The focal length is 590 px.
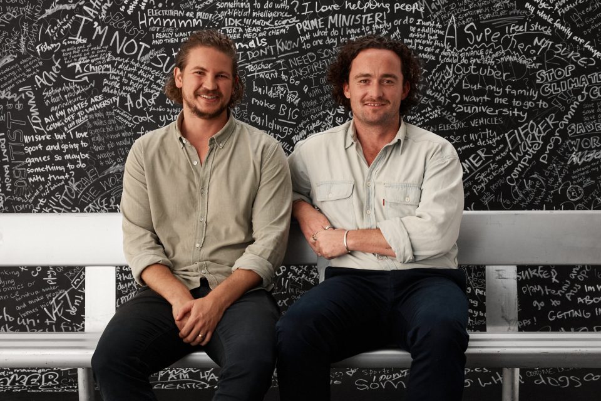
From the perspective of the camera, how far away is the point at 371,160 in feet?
8.46

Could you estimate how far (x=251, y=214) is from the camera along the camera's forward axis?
8.06 feet

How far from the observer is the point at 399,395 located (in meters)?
3.36

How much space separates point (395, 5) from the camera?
3232 millimetres

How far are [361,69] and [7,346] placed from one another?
1824mm

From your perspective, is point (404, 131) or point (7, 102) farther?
point (7, 102)

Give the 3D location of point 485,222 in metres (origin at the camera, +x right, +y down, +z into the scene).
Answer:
(0.83, 0.10, 2.67)

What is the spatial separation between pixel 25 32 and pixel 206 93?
57.8 inches

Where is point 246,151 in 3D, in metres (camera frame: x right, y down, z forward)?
(-0.23, -0.20, 2.47)

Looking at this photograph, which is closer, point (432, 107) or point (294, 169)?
point (294, 169)

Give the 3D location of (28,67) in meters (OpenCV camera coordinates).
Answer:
(-1.50, -0.73, 3.28)

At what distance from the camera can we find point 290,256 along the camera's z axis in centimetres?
272

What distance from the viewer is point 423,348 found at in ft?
6.46

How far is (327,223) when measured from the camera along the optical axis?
2.47 m

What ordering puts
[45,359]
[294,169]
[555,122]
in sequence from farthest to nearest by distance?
1. [555,122]
2. [294,169]
3. [45,359]

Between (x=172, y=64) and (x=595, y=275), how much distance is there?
2.62 meters

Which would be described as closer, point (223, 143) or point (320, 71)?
point (223, 143)

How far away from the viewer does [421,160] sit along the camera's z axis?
248cm

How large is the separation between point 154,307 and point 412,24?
205cm

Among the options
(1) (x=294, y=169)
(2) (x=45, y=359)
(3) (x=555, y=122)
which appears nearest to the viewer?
(2) (x=45, y=359)

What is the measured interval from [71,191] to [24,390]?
1.17m

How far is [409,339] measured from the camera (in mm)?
2066

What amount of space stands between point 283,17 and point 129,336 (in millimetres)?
1964
